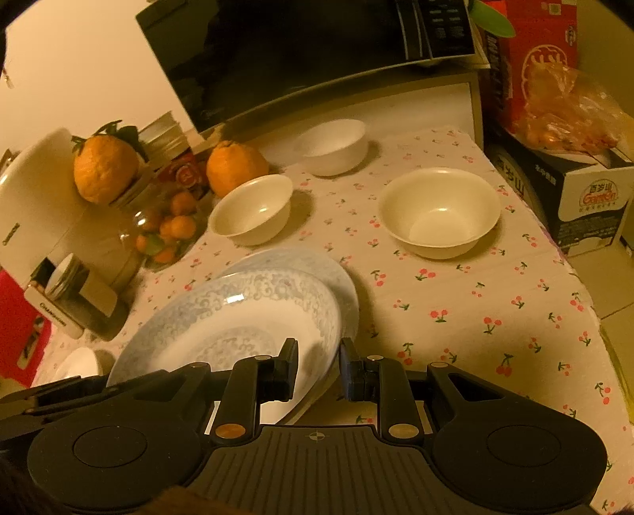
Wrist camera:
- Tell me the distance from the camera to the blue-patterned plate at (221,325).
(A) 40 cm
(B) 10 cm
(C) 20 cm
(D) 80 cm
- (C)
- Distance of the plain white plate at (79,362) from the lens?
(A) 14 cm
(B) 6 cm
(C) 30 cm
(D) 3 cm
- (C)
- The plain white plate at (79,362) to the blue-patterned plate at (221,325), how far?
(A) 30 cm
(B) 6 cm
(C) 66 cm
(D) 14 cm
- (A)
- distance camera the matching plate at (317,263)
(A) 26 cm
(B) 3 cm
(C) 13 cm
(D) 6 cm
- (A)
